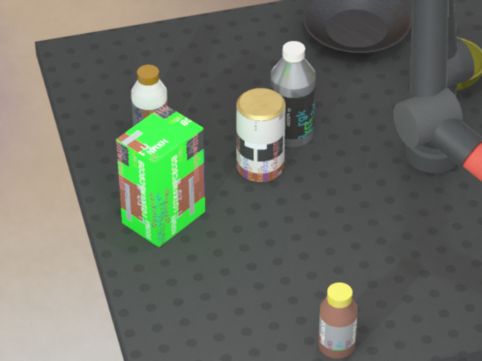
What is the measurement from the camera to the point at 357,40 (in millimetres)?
2576

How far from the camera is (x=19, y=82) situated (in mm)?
3575

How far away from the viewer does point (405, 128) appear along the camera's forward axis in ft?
6.933

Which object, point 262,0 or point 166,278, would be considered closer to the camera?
point 166,278

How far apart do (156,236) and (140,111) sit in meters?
0.205

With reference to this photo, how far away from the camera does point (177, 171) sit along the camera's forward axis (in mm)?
2210

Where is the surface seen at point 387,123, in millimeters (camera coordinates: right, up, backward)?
(211, 82, -2444)

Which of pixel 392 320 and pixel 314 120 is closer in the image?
pixel 392 320

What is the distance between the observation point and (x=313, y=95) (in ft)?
7.759

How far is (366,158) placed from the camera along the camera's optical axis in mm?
2391

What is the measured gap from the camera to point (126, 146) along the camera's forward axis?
86.00 inches

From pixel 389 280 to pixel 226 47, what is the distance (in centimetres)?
52.9

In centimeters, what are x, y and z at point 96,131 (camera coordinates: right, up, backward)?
(-20.7, 7.0, -243.2)

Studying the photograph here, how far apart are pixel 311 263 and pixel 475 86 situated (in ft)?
1.446

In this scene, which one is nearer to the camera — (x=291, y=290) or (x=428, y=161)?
(x=291, y=290)

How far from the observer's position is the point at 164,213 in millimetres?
2234

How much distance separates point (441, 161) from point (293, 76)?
237 mm
